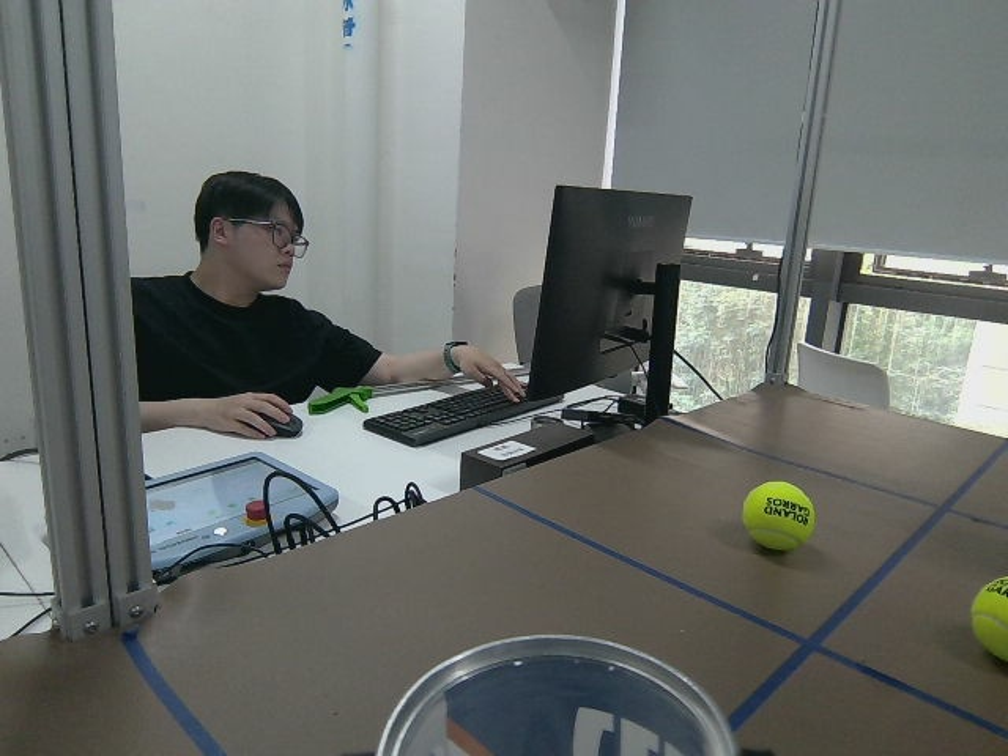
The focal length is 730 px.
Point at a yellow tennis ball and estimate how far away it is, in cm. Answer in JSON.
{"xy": [988, 610], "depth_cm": 57.1}
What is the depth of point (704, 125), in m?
2.74
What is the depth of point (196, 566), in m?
0.83
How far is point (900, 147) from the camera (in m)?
2.31
